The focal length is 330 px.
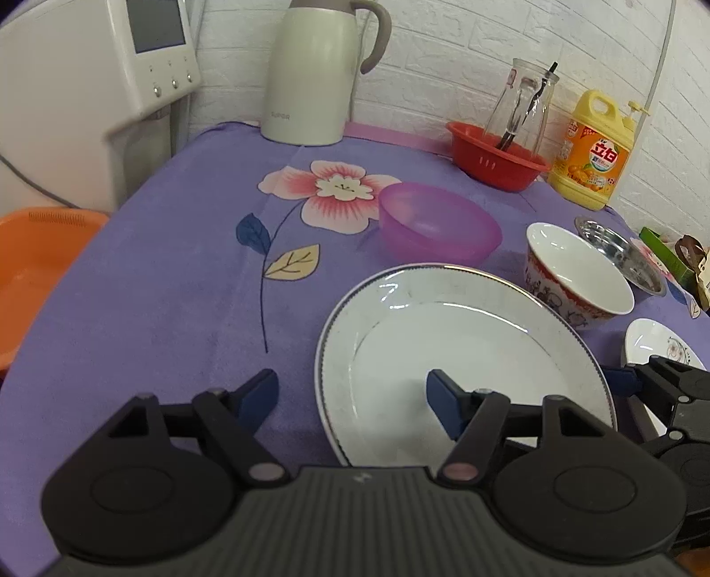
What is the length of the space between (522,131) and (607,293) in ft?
1.051

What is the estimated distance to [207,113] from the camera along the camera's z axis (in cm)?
48.7

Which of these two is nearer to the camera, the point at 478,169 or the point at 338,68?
the point at 338,68

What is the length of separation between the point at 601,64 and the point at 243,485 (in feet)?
2.709

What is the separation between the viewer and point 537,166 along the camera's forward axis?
1.334 ft

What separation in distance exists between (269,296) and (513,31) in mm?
617

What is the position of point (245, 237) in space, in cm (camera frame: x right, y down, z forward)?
(-9.4, -4.5, 24.1)

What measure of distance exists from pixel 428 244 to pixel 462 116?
1.521 ft

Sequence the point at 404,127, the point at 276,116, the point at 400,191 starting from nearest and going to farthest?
1. the point at 400,191
2. the point at 276,116
3. the point at 404,127

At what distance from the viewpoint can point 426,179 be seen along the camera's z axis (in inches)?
16.17

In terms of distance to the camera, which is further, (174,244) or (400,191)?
(400,191)

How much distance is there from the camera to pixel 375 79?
1.591 ft

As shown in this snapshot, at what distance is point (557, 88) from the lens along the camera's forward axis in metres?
0.484

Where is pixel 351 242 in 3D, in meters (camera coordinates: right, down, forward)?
(-0.012, -0.042, 0.264)

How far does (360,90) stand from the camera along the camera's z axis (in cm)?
49.8

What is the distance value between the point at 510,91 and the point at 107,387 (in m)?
0.545

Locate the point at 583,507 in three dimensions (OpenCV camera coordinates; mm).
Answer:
(40, 39, 41)

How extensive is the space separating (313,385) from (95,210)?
442 millimetres

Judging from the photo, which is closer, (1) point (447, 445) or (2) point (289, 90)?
(1) point (447, 445)

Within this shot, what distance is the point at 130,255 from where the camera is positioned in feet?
0.656

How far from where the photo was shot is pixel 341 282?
0.225 m

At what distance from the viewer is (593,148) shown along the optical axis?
0.466m

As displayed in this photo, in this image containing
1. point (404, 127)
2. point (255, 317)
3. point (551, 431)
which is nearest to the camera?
point (551, 431)
